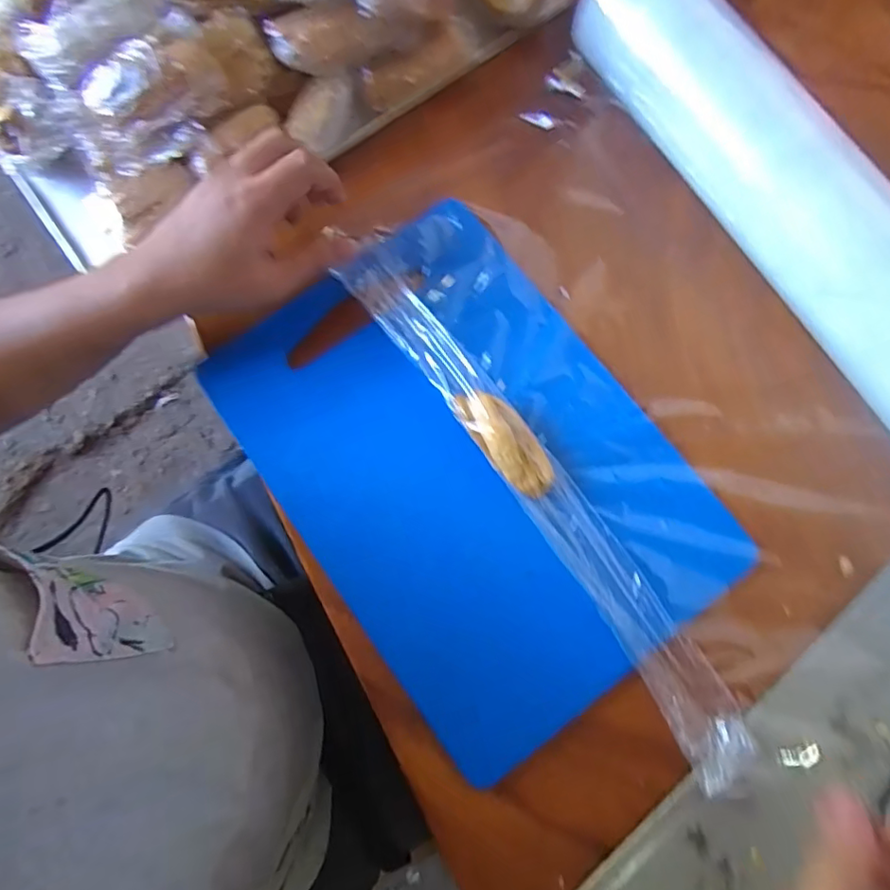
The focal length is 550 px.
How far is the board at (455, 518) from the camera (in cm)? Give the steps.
Endpoints: (312, 286), (626, 676)
Real size: about 33.4 cm
Size in the image = sqrt((626 - 312)^2 + (676 - 286)^2) = 501 px
Distance from the camera = focal length * real size / size in the image = 550 * 33.4 / 501 = 36.7 cm
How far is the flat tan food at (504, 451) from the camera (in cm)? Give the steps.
Endpoints: (470, 394), (545, 495)
Real size: about 8.3 cm
Size in the image = sqrt((545 - 470)^2 + (495 - 394)^2) = 126 px
Distance from the camera = focal length * real size / size in the image = 550 * 8.3 / 126 = 36.2 cm
